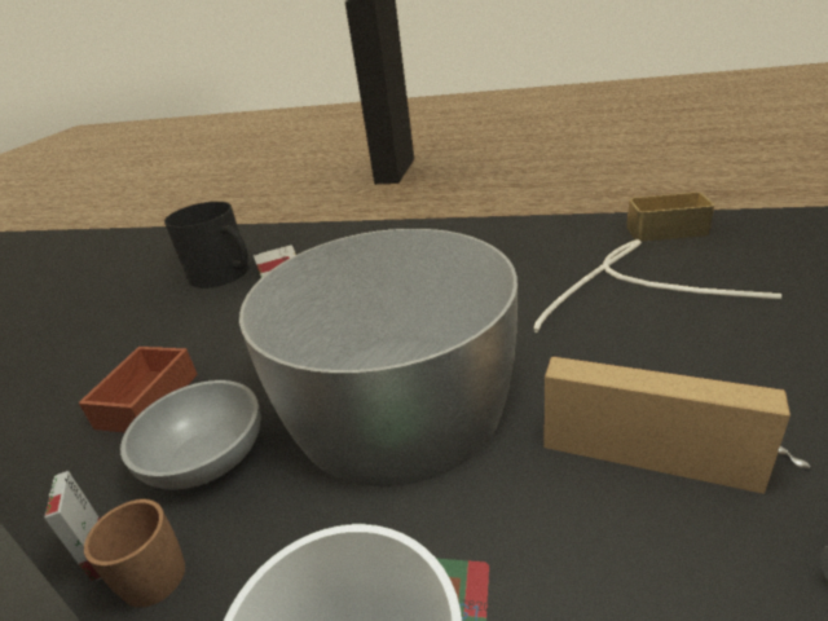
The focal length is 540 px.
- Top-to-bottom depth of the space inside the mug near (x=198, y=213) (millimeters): 83
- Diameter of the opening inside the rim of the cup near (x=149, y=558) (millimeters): 41
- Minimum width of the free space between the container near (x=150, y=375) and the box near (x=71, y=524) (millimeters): 104
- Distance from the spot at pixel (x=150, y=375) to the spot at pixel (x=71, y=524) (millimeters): 228
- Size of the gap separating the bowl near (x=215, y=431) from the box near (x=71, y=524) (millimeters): 32
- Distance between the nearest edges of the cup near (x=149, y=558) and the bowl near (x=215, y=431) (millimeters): 30
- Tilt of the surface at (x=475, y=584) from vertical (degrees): 90
